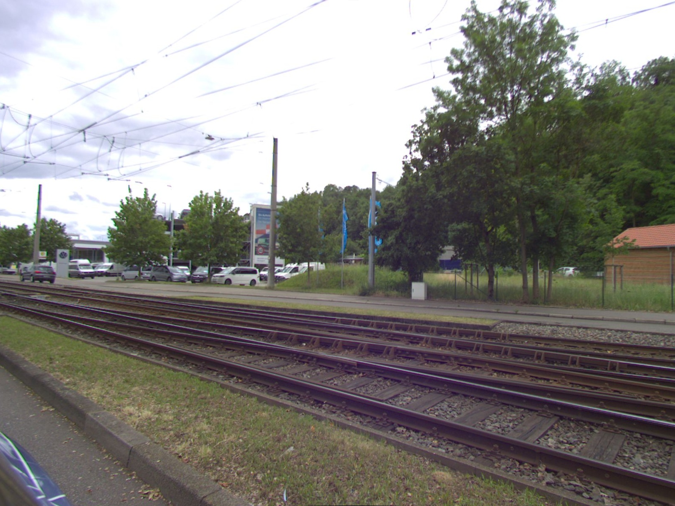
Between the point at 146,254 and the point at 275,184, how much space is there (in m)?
20.7

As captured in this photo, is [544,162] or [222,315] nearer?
[222,315]

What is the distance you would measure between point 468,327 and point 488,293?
13.6 metres

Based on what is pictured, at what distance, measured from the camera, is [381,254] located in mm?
25270

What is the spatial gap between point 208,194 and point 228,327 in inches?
1141

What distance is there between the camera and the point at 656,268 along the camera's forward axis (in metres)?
29.2

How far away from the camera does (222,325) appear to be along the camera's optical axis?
1195 centimetres

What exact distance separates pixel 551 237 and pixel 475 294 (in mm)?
6460

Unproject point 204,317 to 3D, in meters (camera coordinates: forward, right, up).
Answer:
(12.84, -3.96, -1.87)

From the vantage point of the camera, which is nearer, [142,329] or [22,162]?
[142,329]

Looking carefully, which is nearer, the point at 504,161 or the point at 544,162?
the point at 504,161

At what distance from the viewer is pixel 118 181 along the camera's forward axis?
2166 centimetres

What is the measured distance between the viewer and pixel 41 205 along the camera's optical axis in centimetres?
5280

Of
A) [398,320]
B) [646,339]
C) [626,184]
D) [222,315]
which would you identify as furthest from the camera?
[626,184]

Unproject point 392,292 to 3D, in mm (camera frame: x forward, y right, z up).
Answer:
(25610, 3355, -2324)

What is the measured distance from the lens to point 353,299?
24.9m

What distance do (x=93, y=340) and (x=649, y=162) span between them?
5827 centimetres

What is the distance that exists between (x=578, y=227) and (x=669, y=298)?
190 inches

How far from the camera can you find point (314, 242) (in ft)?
110

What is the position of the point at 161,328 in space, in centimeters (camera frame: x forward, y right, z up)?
(1096, -446, -187)

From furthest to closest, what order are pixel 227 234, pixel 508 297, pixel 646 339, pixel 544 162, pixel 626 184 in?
pixel 626 184, pixel 227 234, pixel 508 297, pixel 544 162, pixel 646 339

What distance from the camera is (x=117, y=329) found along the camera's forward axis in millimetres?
10776

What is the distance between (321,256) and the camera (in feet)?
99.0
